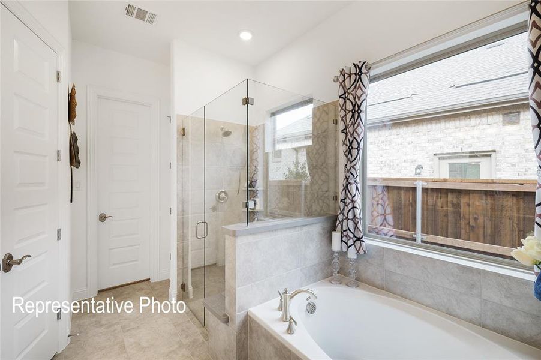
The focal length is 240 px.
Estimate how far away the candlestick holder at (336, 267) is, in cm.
198.1
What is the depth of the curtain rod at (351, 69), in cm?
201.4
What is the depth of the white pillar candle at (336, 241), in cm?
192.1
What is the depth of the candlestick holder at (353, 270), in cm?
191.4
